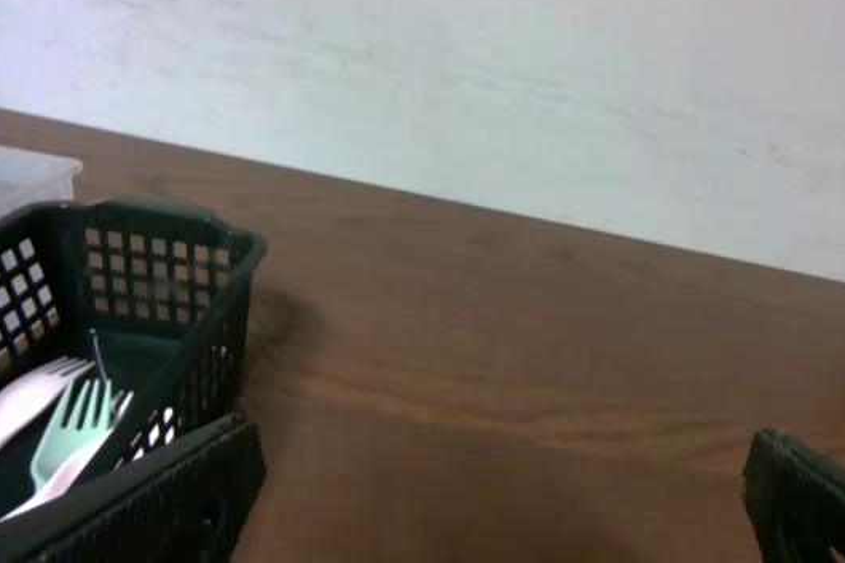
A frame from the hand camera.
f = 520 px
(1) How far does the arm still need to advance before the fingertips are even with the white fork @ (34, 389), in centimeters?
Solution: 14.5 cm.
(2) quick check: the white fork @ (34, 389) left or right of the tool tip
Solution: Left.
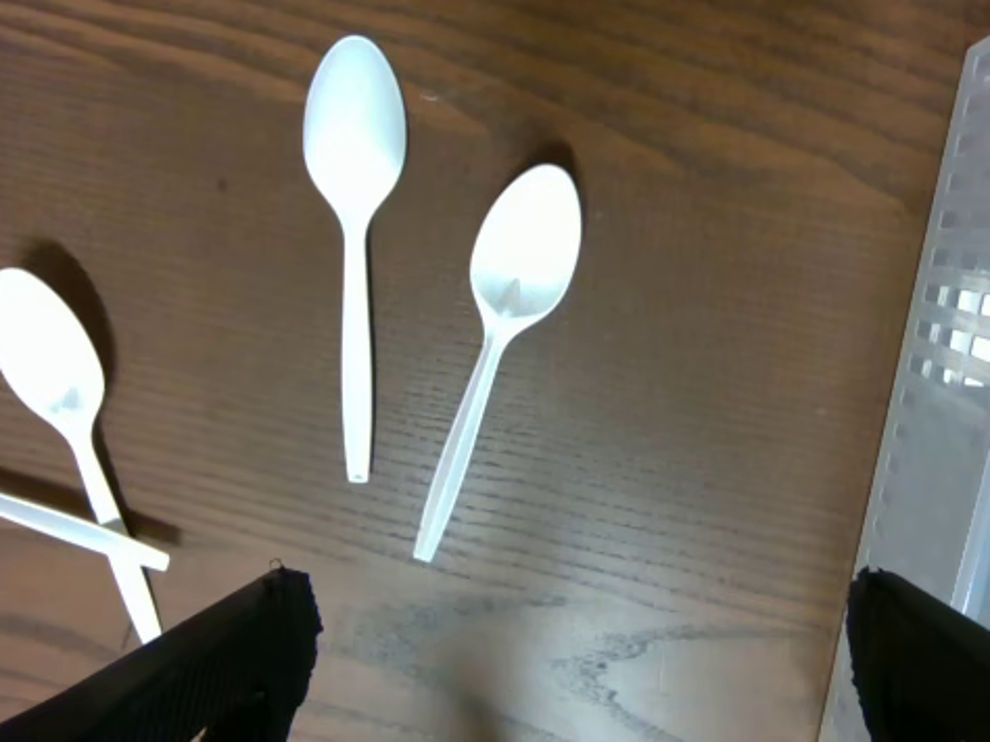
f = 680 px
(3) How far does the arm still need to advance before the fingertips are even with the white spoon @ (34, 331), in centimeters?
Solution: 16.0 cm.
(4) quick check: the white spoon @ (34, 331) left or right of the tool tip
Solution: Left.
